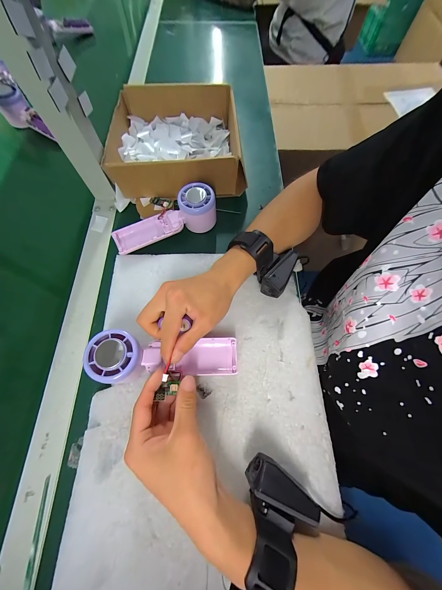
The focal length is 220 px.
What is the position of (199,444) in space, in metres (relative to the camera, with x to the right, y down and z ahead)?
(-0.019, 0.132, 0.194)

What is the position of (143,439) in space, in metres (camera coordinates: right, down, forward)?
(-0.070, 0.130, 0.197)

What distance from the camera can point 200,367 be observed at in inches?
10.47

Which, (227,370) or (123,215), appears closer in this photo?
(227,370)

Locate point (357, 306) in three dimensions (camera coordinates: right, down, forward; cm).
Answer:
(14.2, 1.1, 22.7)

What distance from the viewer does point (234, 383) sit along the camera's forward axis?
274 mm

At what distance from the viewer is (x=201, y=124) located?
439 millimetres

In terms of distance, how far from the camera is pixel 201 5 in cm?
68.0

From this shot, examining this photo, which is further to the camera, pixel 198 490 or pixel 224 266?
pixel 224 266

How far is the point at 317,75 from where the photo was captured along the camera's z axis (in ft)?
2.152

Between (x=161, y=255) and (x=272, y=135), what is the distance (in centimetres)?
35.6

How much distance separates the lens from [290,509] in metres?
0.197

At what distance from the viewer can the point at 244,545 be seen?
6.69 inches

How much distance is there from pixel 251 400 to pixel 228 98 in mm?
506

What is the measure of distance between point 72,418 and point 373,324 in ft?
1.167

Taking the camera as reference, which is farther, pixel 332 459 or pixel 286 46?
pixel 286 46

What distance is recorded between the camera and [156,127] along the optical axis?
419 millimetres

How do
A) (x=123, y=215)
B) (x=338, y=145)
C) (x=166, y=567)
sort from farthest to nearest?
1. (x=338, y=145)
2. (x=123, y=215)
3. (x=166, y=567)

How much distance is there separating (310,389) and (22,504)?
34.1 cm

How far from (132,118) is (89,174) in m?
0.169

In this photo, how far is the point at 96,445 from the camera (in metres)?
0.248

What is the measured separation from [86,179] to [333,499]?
1.779ft

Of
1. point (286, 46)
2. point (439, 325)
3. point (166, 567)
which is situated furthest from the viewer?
point (286, 46)
